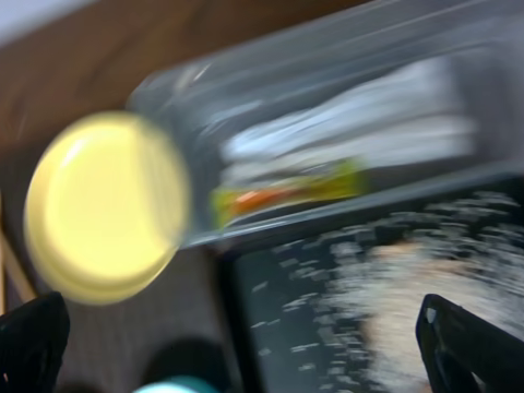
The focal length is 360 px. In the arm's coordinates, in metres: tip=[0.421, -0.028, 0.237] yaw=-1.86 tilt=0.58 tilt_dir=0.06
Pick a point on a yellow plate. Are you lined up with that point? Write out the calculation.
Yellow plate: at (108, 192)
Going straight down, the gripper lands at: (297, 260)
Gap right in the picture ≈ -0.201 m
Gap up in the picture ≈ 0.069 m
Picture right, in the arm's axes = (cos(yaw), sin(yaw)) = (cos(-1.86), sin(-1.86)) = (-0.285, -0.958)
Picture up, in the arm's axes = (-sin(yaw), cos(yaw)) = (0.958, -0.285)
Move = gap right · picture right + gap up · picture up = -0.201 · (-0.285, -0.958) + 0.069 · (0.958, -0.285) = (0.123, 0.173) m
New position = tip + move = (0.421, -0.028) + (0.123, 0.173) = (0.544, 0.145) m
Distance to move = √(0.123² + 0.173²) = 0.212 m
Lined up (within 0.02 m)? 0.212 ≥ 0.02, so no
